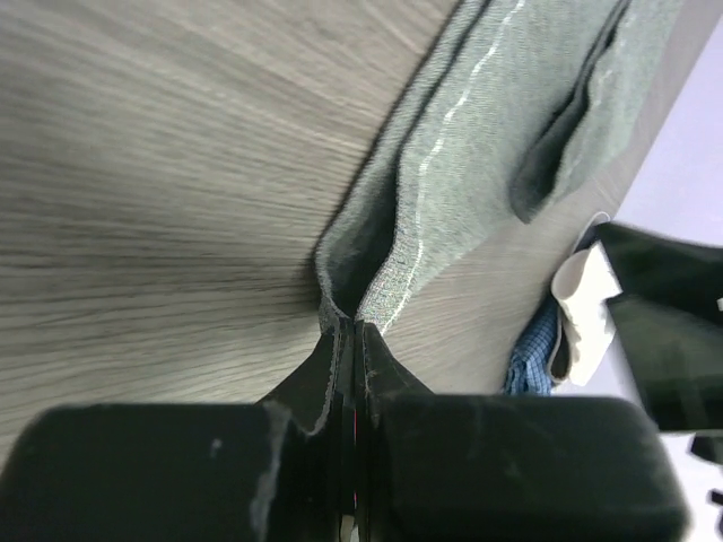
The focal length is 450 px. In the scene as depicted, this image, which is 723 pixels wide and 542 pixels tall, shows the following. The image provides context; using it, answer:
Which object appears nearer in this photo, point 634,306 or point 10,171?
point 10,171

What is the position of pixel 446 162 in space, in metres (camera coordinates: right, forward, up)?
(0.036, 0.188, 0.047)

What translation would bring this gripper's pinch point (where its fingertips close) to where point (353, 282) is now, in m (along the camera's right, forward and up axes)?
(0.000, 0.019, 0.015)

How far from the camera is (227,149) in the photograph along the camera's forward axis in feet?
0.35

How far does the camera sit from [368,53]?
0.13m

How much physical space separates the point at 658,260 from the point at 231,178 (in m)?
0.24

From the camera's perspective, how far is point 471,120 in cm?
19.0

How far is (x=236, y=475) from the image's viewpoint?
3.0 centimetres

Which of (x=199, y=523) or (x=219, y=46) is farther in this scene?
(x=219, y=46)

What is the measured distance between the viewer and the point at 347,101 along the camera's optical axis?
0.431 ft

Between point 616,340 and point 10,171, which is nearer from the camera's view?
point 10,171

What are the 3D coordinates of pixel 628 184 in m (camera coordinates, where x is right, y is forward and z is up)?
(0.420, 0.694, 0.140)

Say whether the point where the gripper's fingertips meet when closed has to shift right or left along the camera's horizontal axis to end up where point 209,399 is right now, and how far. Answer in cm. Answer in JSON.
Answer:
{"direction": "left", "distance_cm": 4.6}

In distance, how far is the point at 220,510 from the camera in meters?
0.03

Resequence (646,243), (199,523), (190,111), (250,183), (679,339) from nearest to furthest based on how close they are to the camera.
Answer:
(199,523) < (190,111) < (250,183) < (679,339) < (646,243)

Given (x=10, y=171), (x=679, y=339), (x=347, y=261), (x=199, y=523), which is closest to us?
(x=199, y=523)

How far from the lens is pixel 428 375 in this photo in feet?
1.03

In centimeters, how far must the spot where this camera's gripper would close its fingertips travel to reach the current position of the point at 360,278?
2.7

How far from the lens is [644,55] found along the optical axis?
334 mm

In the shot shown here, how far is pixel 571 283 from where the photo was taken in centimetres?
49.5

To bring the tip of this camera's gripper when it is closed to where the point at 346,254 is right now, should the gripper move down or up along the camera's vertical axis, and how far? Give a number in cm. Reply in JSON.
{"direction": "up", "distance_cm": 2.5}

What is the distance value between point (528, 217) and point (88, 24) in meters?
0.25

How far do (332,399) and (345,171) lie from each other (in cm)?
8.6

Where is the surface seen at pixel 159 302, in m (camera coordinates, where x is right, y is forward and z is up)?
(-0.051, 0.111, -0.007)

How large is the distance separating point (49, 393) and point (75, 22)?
0.252 feet

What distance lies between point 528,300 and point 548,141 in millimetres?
249

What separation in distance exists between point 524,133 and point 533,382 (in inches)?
15.08
